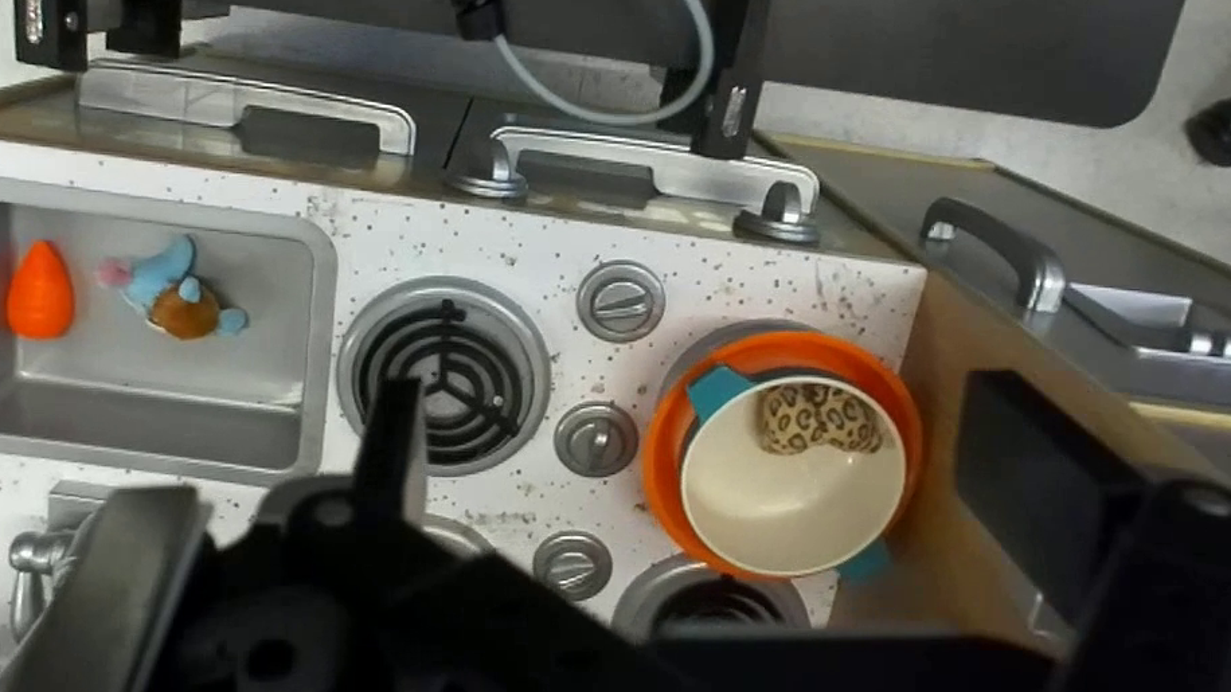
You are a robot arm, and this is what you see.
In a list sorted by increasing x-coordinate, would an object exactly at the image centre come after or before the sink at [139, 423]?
after

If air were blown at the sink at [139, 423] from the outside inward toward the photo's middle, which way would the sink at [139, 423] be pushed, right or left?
right

